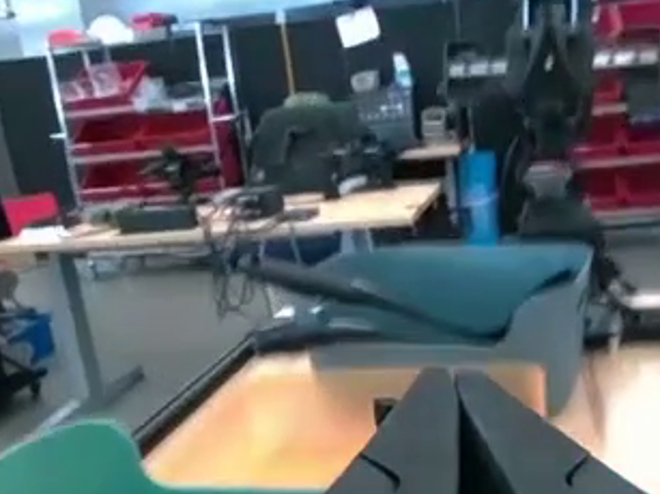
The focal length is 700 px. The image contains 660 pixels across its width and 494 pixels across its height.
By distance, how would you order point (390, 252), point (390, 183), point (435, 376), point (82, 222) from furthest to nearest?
point (390, 183) > point (82, 222) > point (390, 252) > point (435, 376)

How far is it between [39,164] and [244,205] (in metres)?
2.606

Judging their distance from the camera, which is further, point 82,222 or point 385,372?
point 82,222

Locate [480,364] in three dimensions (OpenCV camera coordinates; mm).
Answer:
(120, 93, 543)

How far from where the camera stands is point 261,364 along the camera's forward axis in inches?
29.86

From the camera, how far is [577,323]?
575 millimetres

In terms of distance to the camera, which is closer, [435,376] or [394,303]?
[435,376]

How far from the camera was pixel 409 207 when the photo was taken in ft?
7.491

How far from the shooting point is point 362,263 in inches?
29.41

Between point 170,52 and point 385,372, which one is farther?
point 170,52

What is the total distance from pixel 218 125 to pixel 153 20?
797 mm

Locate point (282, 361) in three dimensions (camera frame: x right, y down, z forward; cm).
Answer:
(-5.0, 12.4, 75.0)

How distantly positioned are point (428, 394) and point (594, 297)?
2.309 ft

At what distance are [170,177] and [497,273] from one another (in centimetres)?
237.8

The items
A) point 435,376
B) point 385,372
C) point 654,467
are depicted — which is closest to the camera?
point 435,376

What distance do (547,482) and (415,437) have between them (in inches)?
0.66

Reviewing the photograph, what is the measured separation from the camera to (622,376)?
24.55 inches

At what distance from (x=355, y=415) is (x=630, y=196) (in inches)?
135.74

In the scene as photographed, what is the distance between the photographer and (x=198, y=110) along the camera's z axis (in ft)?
13.942

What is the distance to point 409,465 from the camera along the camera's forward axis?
0.232ft

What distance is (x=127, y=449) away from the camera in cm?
39.8

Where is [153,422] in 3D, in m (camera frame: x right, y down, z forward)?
(-0.156, 0.157, 0.629)

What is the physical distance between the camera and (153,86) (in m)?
4.267
